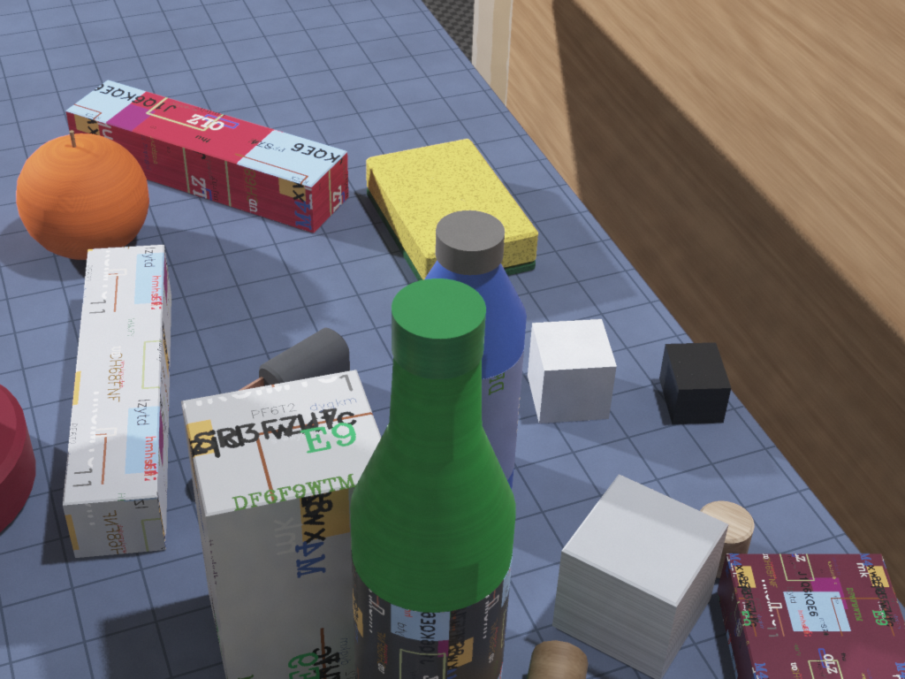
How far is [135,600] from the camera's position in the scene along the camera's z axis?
0.62m

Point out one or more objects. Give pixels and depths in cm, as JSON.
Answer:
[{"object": "cube", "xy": [638, 576], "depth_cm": 56.9}]

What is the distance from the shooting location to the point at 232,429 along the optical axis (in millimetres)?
530

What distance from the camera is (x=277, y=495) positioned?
0.50m

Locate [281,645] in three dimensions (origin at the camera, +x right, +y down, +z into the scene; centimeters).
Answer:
(-7.1, 12.8, 55.9)

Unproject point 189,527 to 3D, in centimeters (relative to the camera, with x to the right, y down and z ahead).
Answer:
(-12.8, 9.2, 65.4)

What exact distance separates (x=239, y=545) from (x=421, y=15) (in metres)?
0.65

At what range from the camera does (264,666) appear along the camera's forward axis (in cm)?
56.4

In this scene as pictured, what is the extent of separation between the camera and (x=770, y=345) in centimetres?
120.1

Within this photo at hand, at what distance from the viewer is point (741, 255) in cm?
121.2

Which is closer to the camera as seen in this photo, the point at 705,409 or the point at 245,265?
the point at 705,409

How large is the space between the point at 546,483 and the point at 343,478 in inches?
7.65

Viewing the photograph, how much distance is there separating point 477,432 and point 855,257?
680mm

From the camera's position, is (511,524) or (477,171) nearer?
(511,524)

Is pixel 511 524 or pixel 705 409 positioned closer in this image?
pixel 511 524

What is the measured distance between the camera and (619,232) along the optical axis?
144.4 centimetres

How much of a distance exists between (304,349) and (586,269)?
0.666 feet

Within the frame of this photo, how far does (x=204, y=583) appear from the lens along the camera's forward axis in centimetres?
62.8
